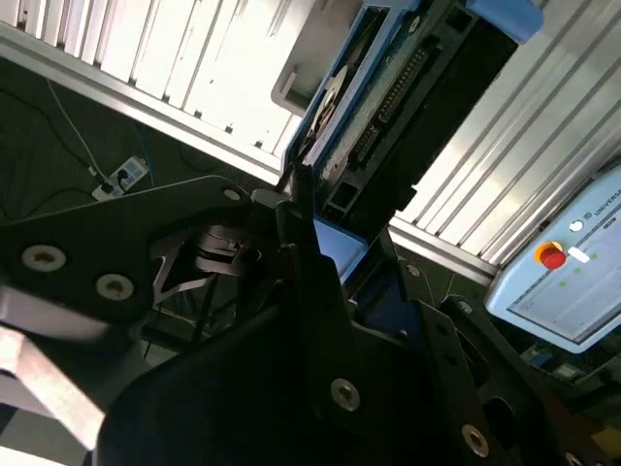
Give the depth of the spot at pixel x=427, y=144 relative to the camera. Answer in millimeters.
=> 108
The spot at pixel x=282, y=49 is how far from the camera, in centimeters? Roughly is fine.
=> 42
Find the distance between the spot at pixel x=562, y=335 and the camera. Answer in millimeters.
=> 611
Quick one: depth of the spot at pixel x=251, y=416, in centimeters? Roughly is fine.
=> 6
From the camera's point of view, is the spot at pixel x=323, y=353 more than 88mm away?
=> No
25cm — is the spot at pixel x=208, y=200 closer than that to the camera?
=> Yes
